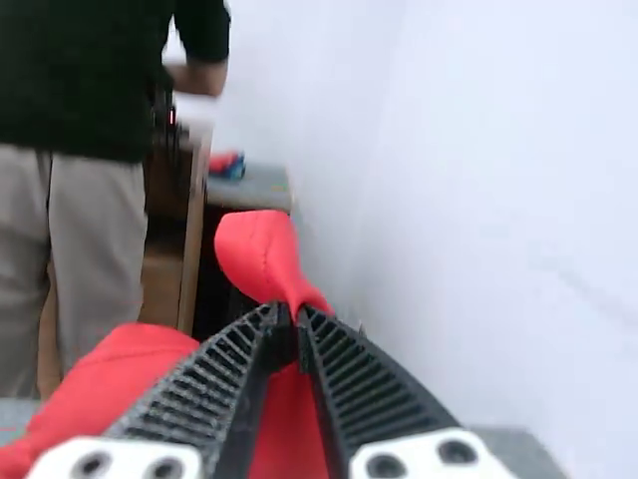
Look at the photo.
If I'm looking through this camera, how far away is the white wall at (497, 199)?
About 29.2in

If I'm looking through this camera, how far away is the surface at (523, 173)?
About 26.9in

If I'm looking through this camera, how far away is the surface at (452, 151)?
About 35.0in

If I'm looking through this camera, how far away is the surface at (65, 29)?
About 25.8in

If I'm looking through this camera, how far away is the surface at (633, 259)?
About 19.7in

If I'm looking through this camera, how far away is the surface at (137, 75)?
About 29.0in

